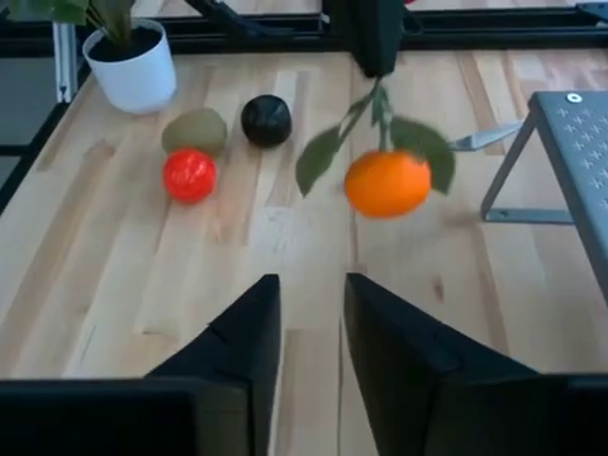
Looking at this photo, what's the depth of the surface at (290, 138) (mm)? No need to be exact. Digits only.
476

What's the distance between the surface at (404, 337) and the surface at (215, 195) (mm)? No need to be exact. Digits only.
379

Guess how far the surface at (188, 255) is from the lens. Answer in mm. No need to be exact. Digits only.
386

